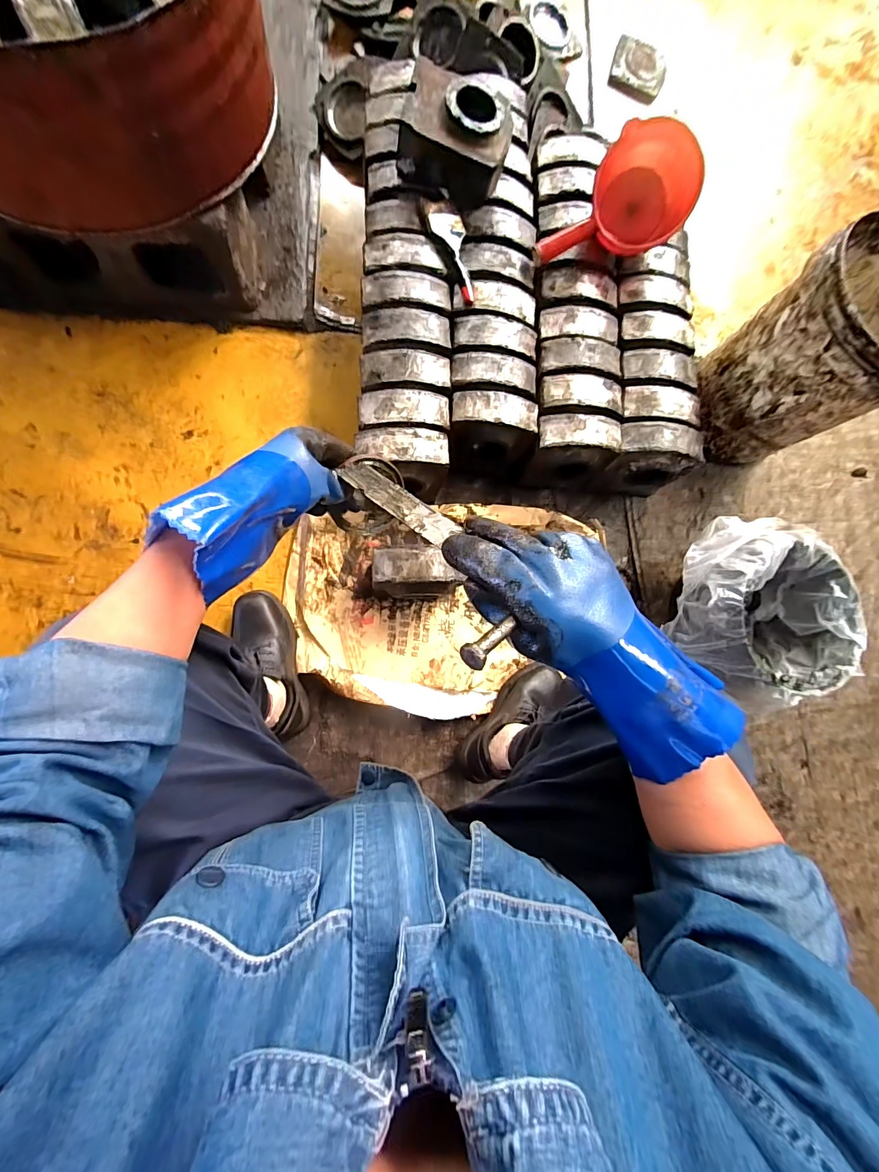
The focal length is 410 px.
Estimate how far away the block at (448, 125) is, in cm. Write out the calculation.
Edge pixels: (479, 82), (429, 192)
Physical size across the line of sight ≈ 20.9 cm
Size in pixels = √((479 - 429)² + (192 - 82)²) = 121 px
Depth = focal length × physical size / size in pixels = 410 × 20.9 / 121 = 70.8 cm
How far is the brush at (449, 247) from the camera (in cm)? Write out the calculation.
Edge pixels: (421, 201), (473, 304)
Physical size across the line of sight ≈ 20.1 cm
Size in pixels = √((473 - 421)² + (304 - 201)²) = 115 px
Depth = focal length × physical size / size in pixels = 410 × 20.1 / 115 = 71.7 cm
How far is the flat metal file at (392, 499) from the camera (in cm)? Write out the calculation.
Edge pixels: (343, 465), (448, 537)
Physical size across the line of sight ≈ 11.9 cm
Size in pixels = √((448 - 343)² + (537 - 465)²) = 127 px
Depth = focal length × physical size / size in pixels = 410 × 11.9 / 127 = 38.4 cm
